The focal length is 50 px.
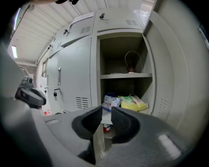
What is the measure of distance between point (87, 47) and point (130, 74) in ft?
0.847

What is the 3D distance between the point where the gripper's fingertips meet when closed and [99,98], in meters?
0.118

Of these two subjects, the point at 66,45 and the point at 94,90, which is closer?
the point at 94,90

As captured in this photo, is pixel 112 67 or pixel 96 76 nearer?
pixel 96 76

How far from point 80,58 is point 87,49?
0.058 m

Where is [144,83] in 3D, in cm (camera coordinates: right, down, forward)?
(29.4, 0.7, 31.4)

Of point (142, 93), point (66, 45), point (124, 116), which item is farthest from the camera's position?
point (142, 93)

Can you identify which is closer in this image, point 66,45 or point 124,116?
point 124,116

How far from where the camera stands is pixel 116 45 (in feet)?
0.957

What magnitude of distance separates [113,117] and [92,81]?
0.161 m

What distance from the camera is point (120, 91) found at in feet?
1.929

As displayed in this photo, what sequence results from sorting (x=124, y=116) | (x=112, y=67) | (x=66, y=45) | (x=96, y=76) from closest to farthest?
(x=124, y=116)
(x=96, y=76)
(x=66, y=45)
(x=112, y=67)

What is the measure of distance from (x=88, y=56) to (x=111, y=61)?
1.431ft

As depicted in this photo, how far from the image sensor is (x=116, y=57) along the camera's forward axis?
1.728 ft

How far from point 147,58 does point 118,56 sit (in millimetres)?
313

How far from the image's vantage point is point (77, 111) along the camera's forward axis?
69mm

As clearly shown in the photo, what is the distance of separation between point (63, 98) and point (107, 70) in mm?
520

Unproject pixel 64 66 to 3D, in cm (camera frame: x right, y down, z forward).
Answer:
(-24.0, -9.4, 23.7)

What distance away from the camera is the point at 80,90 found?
0.727ft

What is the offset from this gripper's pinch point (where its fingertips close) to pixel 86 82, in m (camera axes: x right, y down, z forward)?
(-0.081, -0.052, 0.110)

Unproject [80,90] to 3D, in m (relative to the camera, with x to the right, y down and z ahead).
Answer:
(-0.120, 0.037, 0.222)

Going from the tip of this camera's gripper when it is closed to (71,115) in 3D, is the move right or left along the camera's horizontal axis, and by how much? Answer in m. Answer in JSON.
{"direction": "left", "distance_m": 0.039}

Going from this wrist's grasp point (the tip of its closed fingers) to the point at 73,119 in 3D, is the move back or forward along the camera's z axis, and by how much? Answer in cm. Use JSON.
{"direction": "back", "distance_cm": 6.2}

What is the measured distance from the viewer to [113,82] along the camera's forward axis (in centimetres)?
60.6

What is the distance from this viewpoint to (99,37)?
20.9 cm

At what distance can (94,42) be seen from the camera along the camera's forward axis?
0.207 meters

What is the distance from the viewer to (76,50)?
0.225 m
